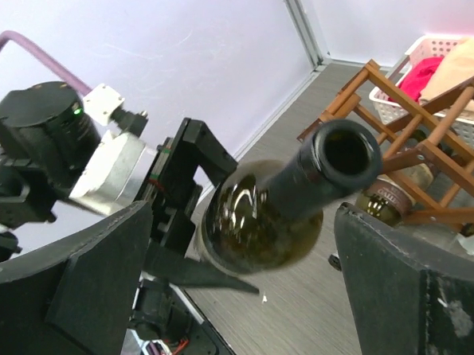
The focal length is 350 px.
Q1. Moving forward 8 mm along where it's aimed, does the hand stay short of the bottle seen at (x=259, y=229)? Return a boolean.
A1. true

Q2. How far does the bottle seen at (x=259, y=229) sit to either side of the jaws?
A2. right 10 mm

